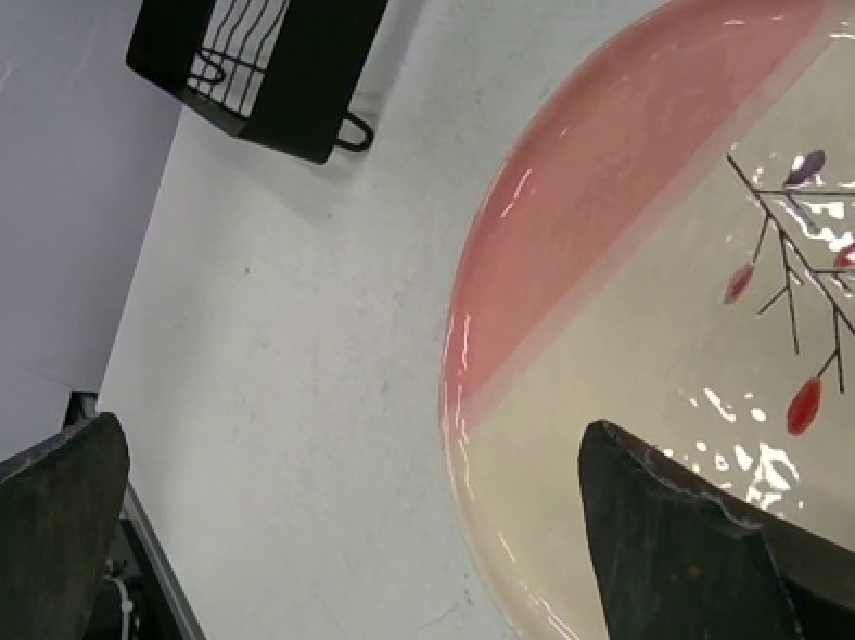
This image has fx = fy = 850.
How far forward until the jaws are level with the plate @ (773, 241)?
=> 82 millimeters
how much left or right till im lined up with the plate @ (773, 241)
=> Right: 108 millimeters
